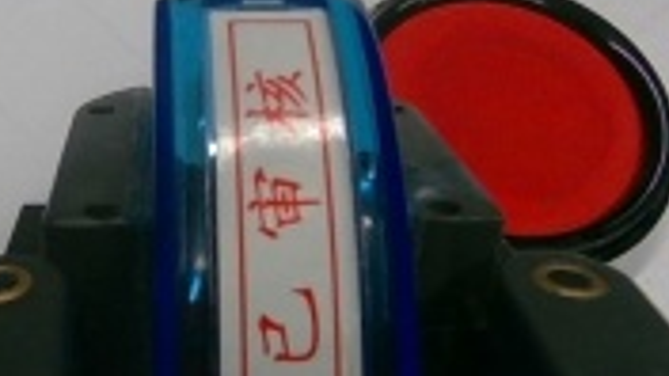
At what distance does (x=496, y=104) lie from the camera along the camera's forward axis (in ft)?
0.561

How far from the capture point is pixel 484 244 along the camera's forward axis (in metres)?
0.087

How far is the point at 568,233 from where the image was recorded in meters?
0.159

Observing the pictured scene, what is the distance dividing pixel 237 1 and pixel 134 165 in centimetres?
2.2

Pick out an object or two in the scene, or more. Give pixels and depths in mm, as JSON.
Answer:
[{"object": "blue stamp", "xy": [286, 256], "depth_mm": 81}]

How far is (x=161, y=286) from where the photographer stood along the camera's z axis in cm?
7.9

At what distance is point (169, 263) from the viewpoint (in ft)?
0.262

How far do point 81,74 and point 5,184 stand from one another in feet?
0.098

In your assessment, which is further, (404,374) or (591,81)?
(591,81)

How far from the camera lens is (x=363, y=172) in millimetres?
85

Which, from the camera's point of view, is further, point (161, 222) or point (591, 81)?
point (591, 81)

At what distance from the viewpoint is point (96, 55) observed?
0.172 meters

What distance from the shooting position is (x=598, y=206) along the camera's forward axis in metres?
0.163

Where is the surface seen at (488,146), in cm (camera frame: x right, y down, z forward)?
(2.9, -0.8, 16.6)

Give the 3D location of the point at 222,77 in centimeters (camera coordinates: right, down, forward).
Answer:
(-1.2, -1.2, 8.8)

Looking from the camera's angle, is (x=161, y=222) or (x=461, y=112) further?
(x=461, y=112)

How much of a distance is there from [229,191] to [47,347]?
0.98 inches
